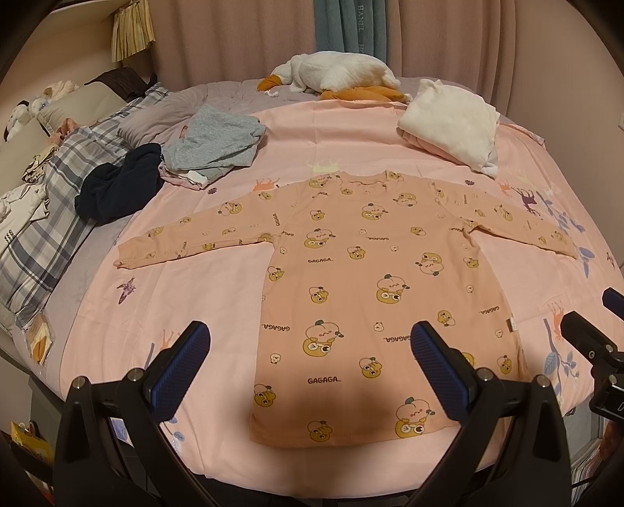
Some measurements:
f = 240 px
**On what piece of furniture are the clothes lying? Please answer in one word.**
Bed.

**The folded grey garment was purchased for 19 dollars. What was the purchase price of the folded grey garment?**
19 dollars.

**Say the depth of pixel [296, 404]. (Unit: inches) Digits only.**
8.7

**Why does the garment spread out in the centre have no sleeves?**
The garment does in fact have two long sleeves, which are spread out to either side.

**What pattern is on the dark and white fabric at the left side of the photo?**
A plaid check pattern.

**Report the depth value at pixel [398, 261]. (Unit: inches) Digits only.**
13.1

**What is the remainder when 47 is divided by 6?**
The remainder when 47 is divided by 6 is 5.

